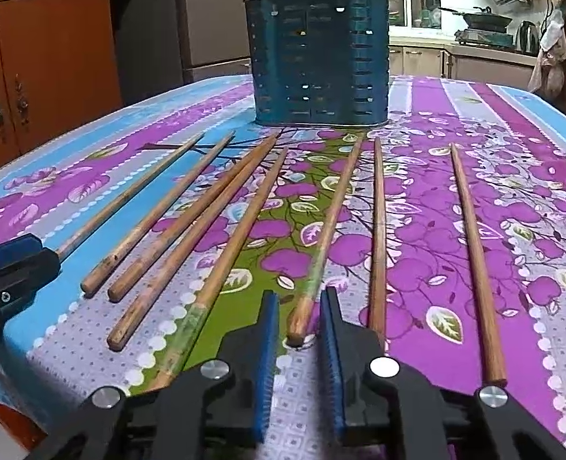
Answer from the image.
**Question:** What's the camera depth reading for the blue utensil holder at <319, 57>? A rough figure will do. Answer in a sentence.
**Answer:** The camera sees the blue utensil holder at <319, 57> at a depth of 31 centimetres.

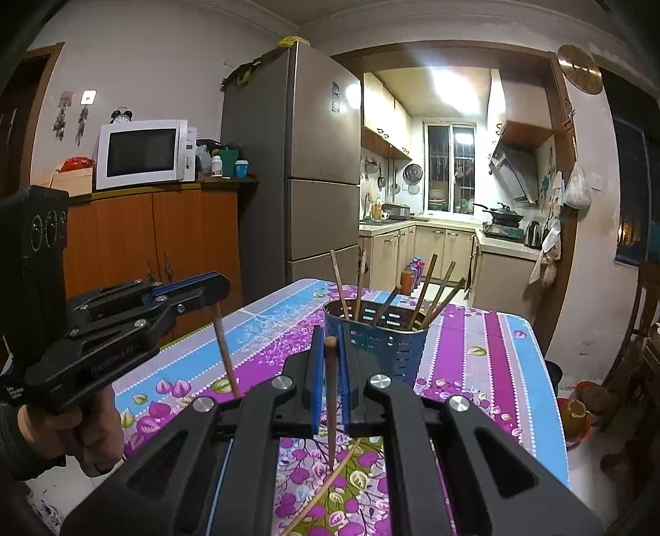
**Question:** What's the camera depth reading for the surface at <236, 146>? A rough figure will do. Answer in a sentence.
**Answer:** The camera sees the surface at <236, 146> at a depth of 105 centimetres.

